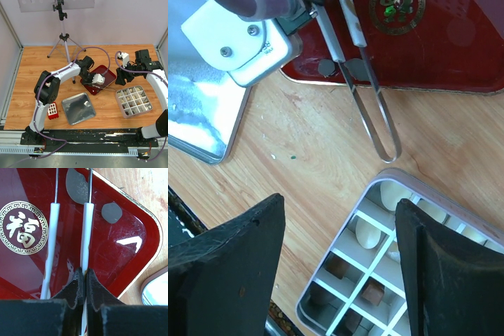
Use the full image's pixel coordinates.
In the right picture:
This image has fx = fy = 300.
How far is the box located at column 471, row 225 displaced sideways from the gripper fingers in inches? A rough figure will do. 4 inches right
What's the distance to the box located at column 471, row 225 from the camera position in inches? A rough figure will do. About 10 inches
